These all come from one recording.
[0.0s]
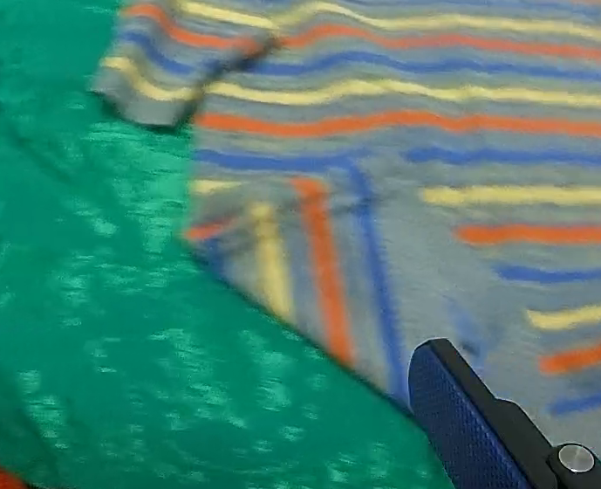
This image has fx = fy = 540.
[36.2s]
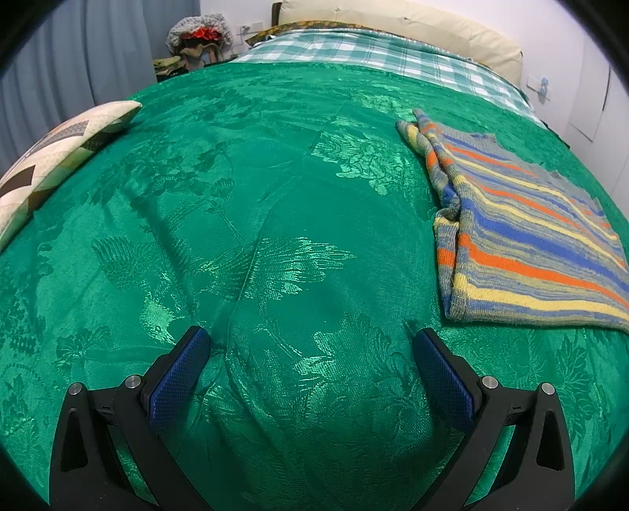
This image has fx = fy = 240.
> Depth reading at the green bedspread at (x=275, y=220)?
Approximately 136 millimetres
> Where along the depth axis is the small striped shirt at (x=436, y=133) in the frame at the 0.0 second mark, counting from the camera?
Approximately 330 millimetres
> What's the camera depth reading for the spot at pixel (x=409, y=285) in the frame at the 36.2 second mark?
Approximately 115 millimetres
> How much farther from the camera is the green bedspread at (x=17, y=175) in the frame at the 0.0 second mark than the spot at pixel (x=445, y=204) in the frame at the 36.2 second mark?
163 millimetres
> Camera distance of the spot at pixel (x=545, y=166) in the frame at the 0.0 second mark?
Approximately 321 millimetres
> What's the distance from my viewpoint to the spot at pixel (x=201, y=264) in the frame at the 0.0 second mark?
Approximately 289 millimetres
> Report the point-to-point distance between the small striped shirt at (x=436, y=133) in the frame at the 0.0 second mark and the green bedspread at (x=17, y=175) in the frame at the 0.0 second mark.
Approximately 266 millimetres
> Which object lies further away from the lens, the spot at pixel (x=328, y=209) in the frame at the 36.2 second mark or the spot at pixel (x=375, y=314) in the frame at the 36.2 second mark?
The spot at pixel (x=328, y=209) in the frame at the 36.2 second mark
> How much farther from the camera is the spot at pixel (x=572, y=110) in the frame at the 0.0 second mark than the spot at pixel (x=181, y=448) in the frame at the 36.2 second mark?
277 millimetres
